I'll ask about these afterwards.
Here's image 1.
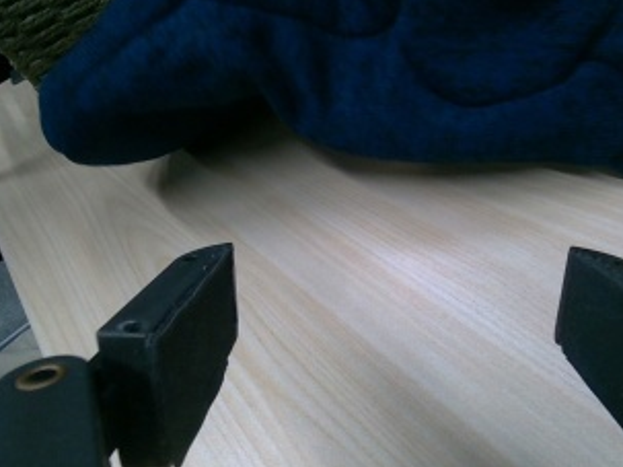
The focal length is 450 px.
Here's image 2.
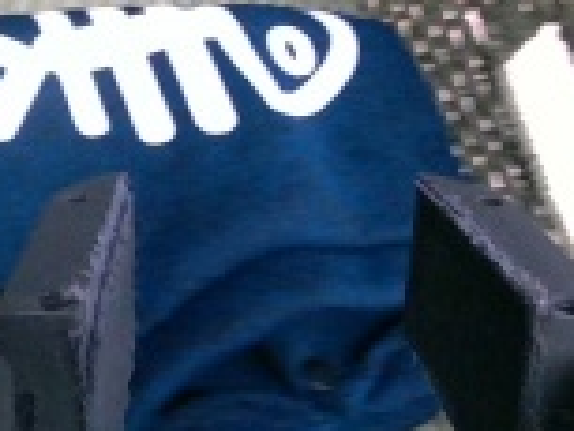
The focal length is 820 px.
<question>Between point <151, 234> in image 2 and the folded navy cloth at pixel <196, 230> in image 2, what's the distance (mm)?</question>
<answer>About 13 mm, straight-line.</answer>
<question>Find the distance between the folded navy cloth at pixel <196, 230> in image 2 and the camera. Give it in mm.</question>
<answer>About 242 mm.</answer>
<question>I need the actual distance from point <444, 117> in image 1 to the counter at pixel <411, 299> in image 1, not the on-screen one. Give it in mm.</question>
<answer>My estimate is 81 mm.</answer>
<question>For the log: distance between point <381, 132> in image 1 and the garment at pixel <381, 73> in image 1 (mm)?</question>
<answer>I'd say 26 mm.</answer>
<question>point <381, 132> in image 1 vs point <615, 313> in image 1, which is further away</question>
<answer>My answer is point <381, 132> in image 1.</answer>
